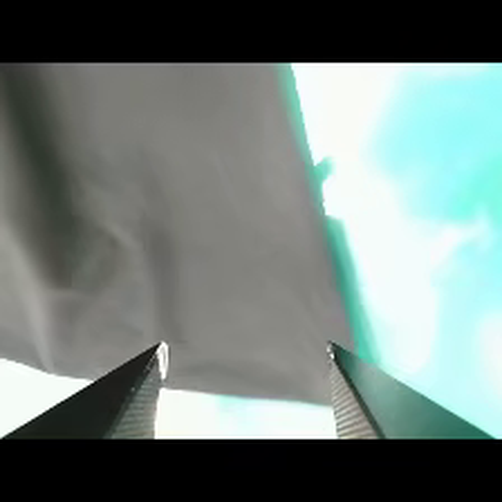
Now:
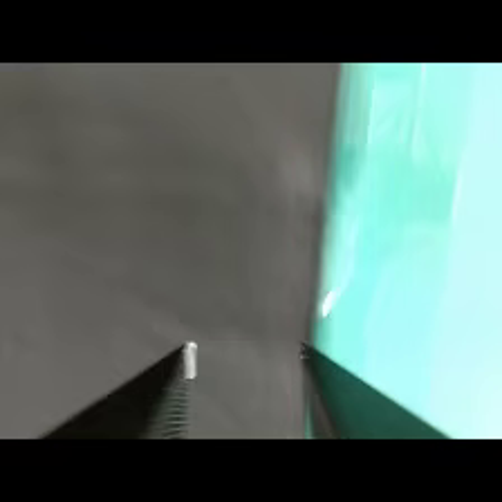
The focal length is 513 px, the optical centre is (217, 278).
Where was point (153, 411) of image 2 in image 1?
on the gripper
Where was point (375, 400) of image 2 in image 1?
on the gripper
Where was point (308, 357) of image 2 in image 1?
on the gripper
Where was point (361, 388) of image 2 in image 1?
on the gripper
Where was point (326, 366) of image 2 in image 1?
on the gripper
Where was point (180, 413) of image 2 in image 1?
on the gripper
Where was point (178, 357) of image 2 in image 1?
on the gripper
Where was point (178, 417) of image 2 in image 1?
on the gripper
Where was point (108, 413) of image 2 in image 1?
on the gripper
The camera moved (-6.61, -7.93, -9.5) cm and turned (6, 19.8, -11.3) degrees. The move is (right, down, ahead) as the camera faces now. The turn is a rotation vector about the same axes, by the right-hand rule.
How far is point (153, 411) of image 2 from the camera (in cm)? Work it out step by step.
In image 1: it moves with the camera, so can't triangulate
Depth ≈ 12.4 cm
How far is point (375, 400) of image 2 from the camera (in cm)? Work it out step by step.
In image 1: it moves with the camera, so can't triangulate
Depth ≈ 12.1 cm
